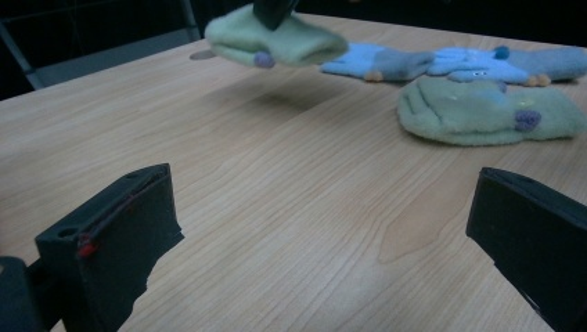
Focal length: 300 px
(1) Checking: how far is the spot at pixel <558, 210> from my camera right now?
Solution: I'd say 63 millimetres.
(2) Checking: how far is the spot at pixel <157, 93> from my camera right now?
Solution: I'd say 345 millimetres.
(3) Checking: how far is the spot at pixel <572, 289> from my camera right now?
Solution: I'd say 61 millimetres.
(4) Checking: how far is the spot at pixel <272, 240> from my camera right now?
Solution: I'd say 162 millimetres.
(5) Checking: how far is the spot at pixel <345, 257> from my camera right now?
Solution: I'd say 148 millimetres.
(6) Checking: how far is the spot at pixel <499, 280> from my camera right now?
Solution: I'd say 131 millimetres.
